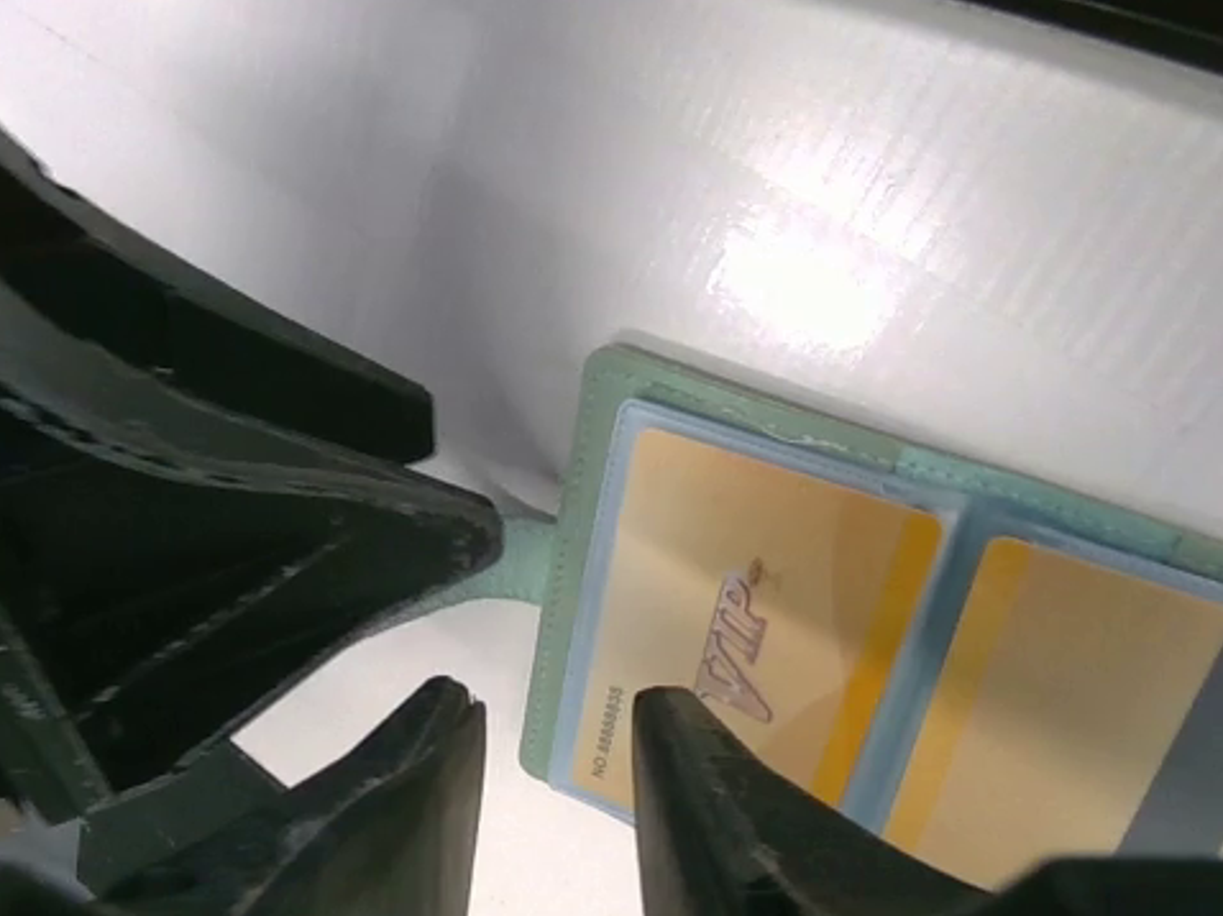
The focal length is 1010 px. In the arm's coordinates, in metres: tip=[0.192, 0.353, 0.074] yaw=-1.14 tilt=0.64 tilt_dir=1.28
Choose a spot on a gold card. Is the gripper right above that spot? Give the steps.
Gold card: at (768, 587)
Going straight down, the gripper lands at: (691, 561)
Offset right in the picture ≈ 0.015 m
Offset up in the picture ≈ -0.001 m
Picture right, in the arm's axes = (cos(yaw), sin(yaw)) = (cos(-1.14), sin(-1.14)) = (0.418, -0.909)
Picture up, in the arm's axes = (-sin(yaw), cos(yaw)) = (0.909, 0.418)
Move = offset right · picture right + offset up · picture up = 0.015 · (0.418, -0.909) + (-0.001) · (0.909, 0.418) = (0.005, -0.014) m
New position = tip + move = (0.192, 0.353) + (0.005, -0.014) = (0.197, 0.339) m
Distance to move = √(0.005² + (-0.014)²) = 0.015 m
Lined up (within 0.02 m)? 0.015 < 0.02, so yes
